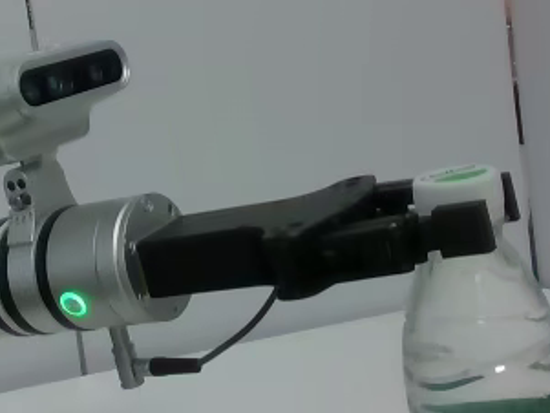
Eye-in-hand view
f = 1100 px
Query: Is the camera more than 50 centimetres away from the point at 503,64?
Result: Yes
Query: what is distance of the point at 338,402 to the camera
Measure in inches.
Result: About 29.0 inches.
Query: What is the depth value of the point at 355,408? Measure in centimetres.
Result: The camera is 72.2 centimetres from the point at 355,408.
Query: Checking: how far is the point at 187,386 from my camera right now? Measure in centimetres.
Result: Around 80.1 centimetres.
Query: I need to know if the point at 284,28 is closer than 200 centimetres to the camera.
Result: Yes
